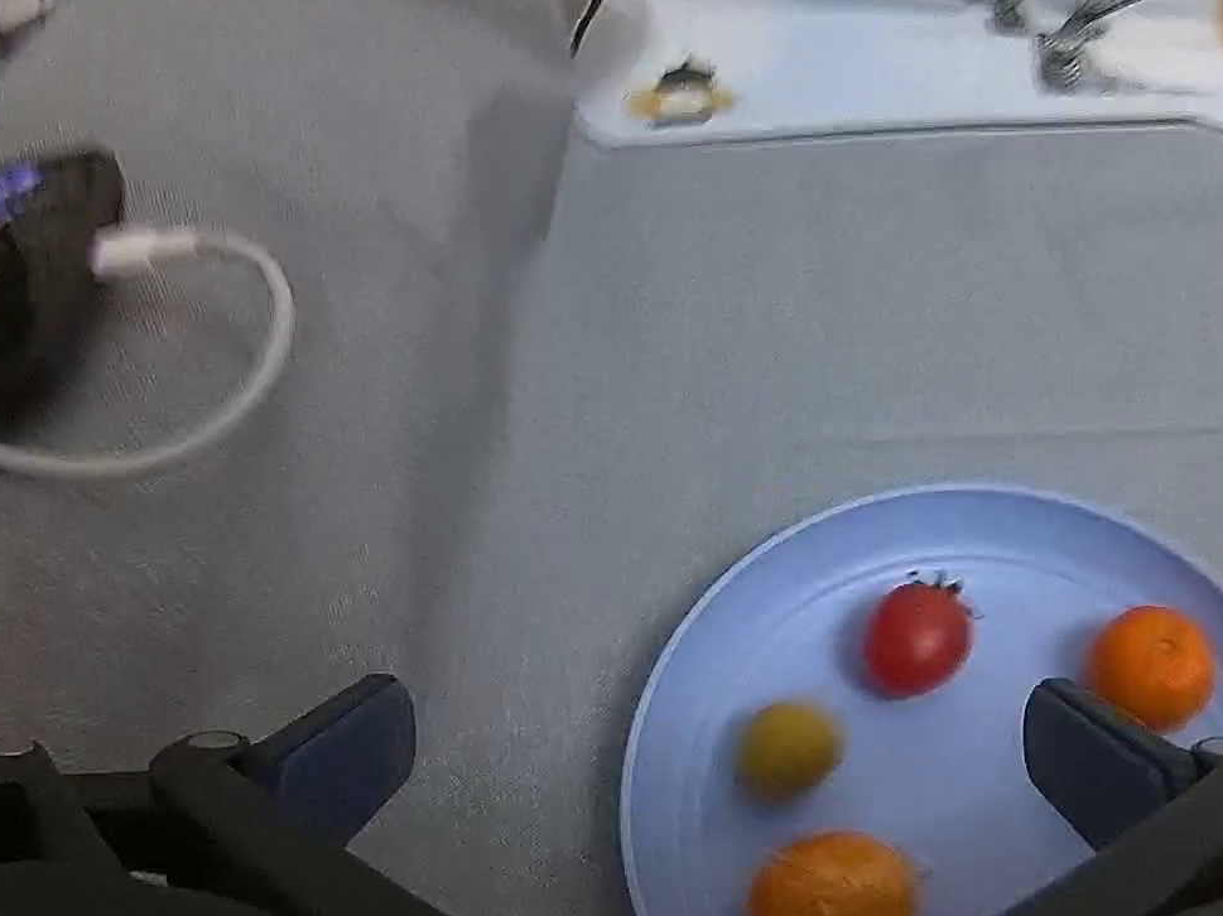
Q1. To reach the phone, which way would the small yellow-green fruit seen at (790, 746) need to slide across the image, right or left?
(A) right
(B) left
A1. (B)

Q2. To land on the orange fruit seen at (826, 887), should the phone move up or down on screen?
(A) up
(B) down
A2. (B)

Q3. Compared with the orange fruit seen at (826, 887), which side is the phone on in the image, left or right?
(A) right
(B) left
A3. (B)

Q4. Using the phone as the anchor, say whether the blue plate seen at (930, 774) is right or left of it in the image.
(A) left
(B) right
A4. (B)

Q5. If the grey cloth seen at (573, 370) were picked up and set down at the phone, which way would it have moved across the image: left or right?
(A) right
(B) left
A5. (B)

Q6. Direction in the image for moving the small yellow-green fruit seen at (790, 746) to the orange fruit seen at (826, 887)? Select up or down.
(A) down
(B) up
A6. (A)

